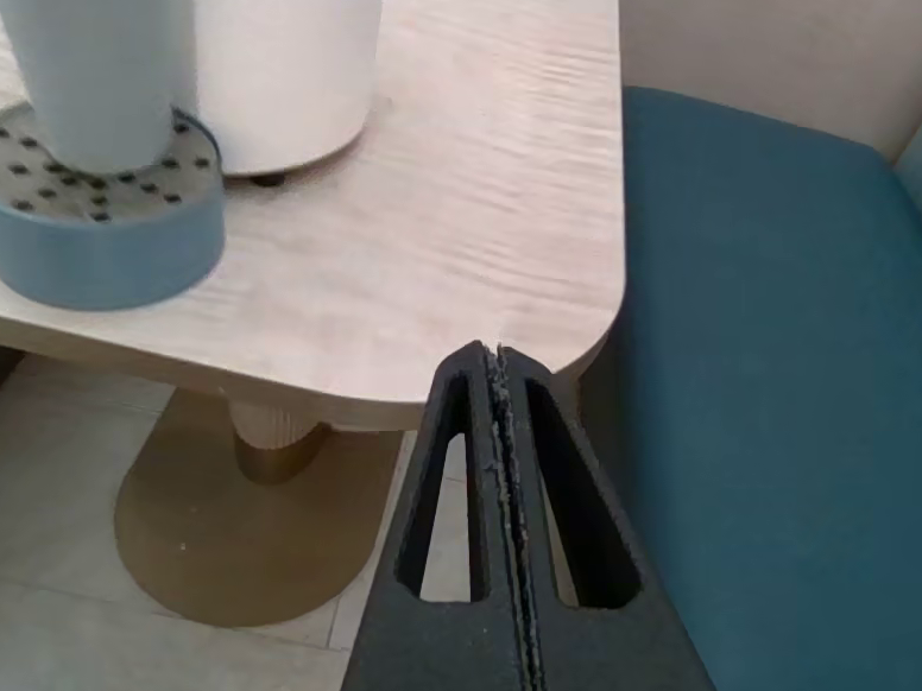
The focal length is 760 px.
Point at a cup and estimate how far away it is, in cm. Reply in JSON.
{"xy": [90, 63], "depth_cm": 31.5}
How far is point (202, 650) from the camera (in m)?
0.96
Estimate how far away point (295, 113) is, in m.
0.42
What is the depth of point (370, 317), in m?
0.39
